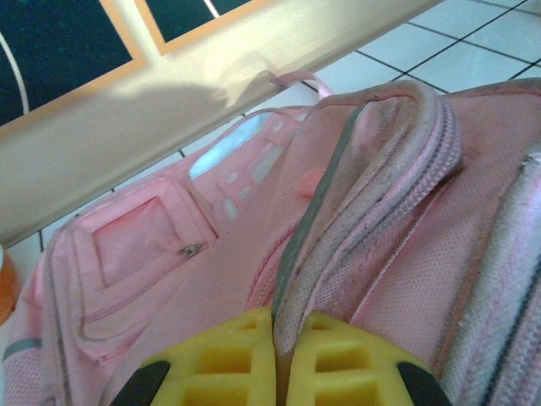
Prompt: Of the two, the spot at (72, 326) and the backpack at (152, 245), which is closest to the camera?
Response: The spot at (72, 326).

Prompt: What distance separates the spot at (516, 55) from the camera, in metres?
Response: Around 0.408 metres.

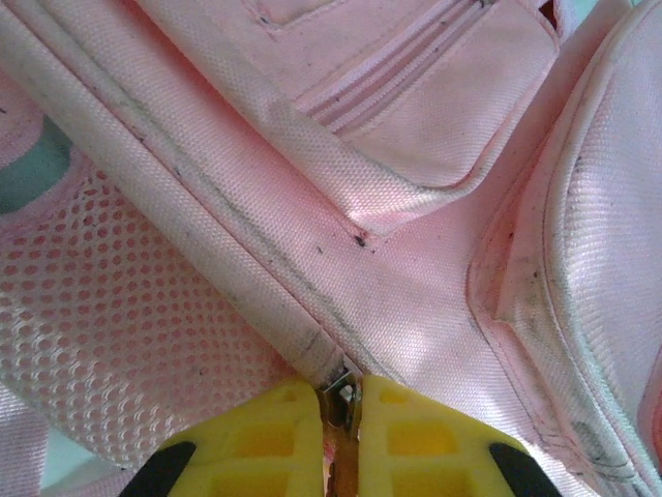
Prompt: Of the two, the spot at (254, 294) and the spot at (214, 444), which is closest to the camera?
Response: The spot at (214, 444).

Prompt: What distance separates the spot at (661, 264) from the camera, in metres?
Response: Around 0.157 metres.

